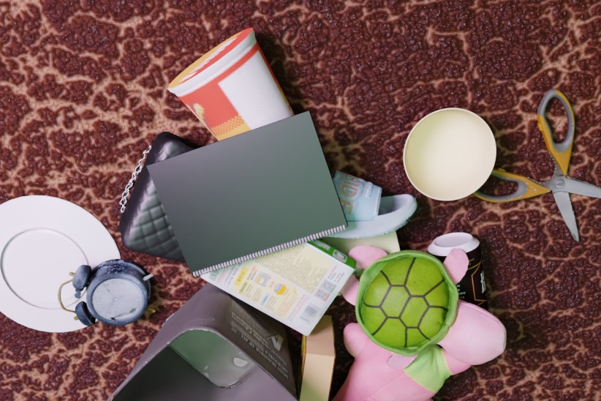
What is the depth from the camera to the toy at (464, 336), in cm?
89.1
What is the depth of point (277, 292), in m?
0.869
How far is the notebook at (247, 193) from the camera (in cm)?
81.5
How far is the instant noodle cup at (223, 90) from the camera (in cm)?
83.1
